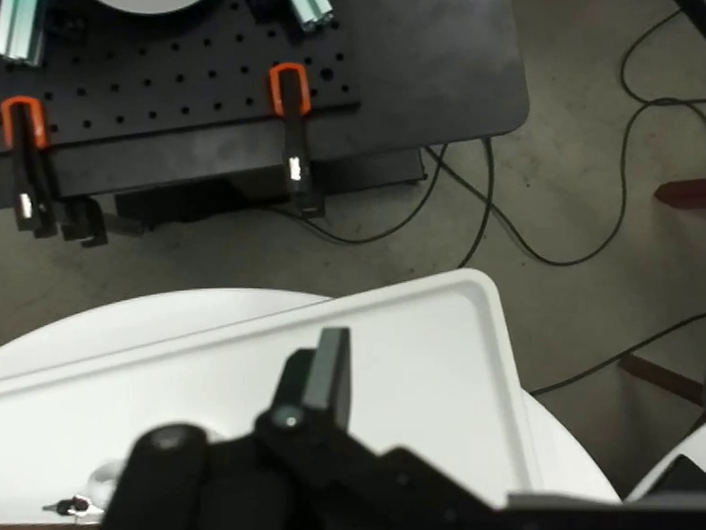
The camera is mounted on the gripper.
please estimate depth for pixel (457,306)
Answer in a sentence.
The depth is 0.64 meters.

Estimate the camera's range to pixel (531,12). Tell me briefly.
Maybe 1.43 meters.

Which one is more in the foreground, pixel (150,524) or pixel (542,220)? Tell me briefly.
Pixel (150,524), I think.

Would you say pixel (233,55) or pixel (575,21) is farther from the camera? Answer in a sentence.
I think pixel (575,21).

